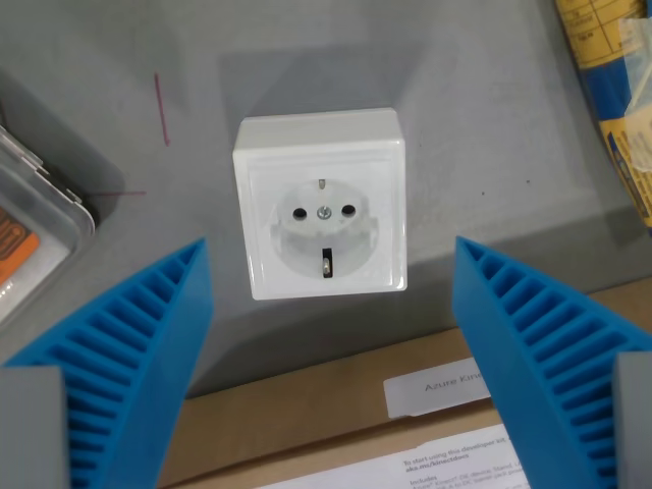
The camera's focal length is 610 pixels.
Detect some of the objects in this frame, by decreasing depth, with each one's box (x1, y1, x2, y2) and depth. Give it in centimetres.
brown cardboard box: [159, 279, 652, 489], 27.0 cm
clear plastic case: [0, 125, 96, 330], 25.4 cm
white power socket: [233, 109, 406, 300], 23.6 cm
yellow and blue bag: [556, 0, 652, 229], 22.2 cm

